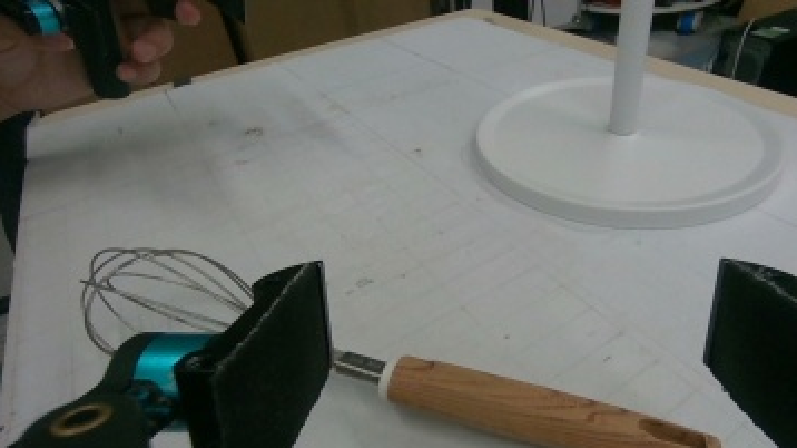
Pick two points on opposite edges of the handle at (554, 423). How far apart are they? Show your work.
True span ≈ 1.9 cm
Opposite edges: (549, 445), (563, 391)
Span in the image = √((563 - 549)² + (445 - 391)²) = 56 px
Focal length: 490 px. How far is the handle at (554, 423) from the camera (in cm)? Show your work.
Depth = focal length × true span / span in the image = 490 × 1.9 / 56 = 16.6 cm
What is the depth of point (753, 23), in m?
1.418
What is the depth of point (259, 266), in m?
0.271
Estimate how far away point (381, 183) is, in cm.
33.0
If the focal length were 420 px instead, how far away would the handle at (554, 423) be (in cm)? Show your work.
Depth = focal length × true span / span in the image = 420 × 1.9 / 56 = 14.2 cm
